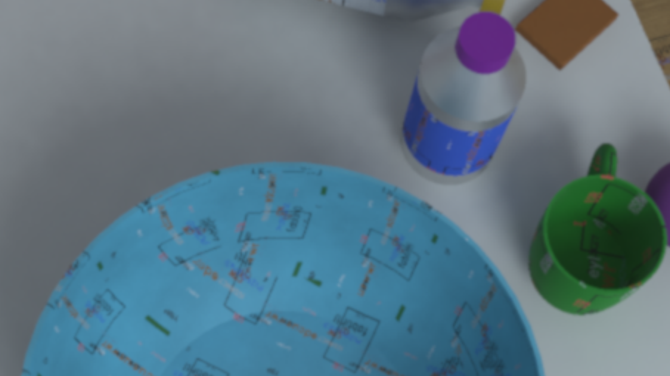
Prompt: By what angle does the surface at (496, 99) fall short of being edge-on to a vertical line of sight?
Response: 32 degrees.

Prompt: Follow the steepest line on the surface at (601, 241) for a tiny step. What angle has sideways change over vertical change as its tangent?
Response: 89 degrees.

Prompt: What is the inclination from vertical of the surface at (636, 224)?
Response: 4 degrees.

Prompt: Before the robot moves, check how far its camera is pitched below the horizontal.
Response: 67 degrees.

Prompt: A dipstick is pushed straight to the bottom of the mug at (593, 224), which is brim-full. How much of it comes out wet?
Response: 2.2 in.

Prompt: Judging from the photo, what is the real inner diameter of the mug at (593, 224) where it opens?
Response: 2.6 in.

